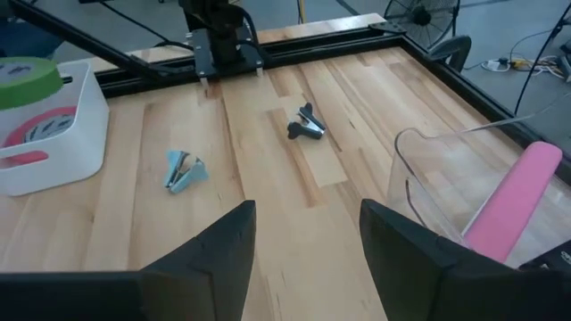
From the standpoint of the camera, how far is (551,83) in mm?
2035

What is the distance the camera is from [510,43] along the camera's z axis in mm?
2452

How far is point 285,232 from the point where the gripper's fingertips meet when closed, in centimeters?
22.7

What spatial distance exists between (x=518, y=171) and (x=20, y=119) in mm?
622

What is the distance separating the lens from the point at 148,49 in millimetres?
656

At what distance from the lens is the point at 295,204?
0.35 metres

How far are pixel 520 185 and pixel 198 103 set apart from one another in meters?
0.46

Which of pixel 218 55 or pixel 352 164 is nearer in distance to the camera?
pixel 352 164

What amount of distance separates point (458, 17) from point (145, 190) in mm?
3475

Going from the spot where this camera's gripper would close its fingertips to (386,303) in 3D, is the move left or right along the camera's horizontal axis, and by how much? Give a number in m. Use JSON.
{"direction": "right", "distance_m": 0.020}

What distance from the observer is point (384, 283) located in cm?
8.7

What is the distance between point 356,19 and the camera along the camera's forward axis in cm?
70.5

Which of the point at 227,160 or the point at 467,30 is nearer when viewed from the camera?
the point at 227,160

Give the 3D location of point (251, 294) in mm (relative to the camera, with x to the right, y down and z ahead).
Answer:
(-32, 130, 284)

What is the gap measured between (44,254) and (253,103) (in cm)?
34.7

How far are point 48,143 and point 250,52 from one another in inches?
14.63

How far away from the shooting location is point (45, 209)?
1.202 ft

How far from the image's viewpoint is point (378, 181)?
372 mm

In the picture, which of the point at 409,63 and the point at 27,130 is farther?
the point at 409,63

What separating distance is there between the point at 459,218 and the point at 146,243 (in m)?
0.36

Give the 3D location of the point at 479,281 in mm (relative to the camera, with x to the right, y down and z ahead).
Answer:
(35, 21, 51)

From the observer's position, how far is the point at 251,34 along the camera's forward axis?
595 mm

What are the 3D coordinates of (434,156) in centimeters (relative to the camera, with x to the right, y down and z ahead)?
(21.0, -0.8, 39.7)

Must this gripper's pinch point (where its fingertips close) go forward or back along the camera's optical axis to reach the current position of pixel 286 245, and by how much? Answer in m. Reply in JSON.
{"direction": "forward", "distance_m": 0.208}

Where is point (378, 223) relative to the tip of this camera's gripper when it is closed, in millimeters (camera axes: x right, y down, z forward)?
(19, 0, -21)

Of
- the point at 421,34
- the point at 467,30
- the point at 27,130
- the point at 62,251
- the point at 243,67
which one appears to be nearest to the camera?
the point at 62,251

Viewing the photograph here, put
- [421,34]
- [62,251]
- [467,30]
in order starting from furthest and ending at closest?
1. [467,30]
2. [421,34]
3. [62,251]
